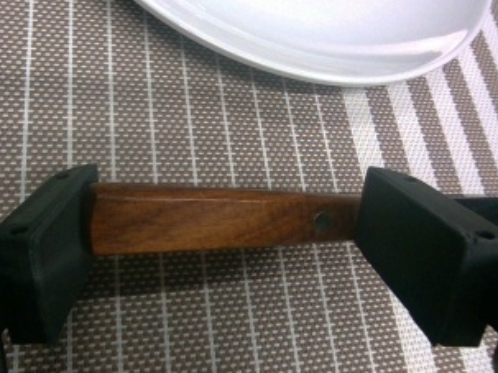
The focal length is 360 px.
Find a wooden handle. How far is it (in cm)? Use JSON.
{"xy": [152, 219], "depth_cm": 7.7}
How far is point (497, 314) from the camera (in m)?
0.064
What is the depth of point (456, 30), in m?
0.144
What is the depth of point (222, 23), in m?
0.126
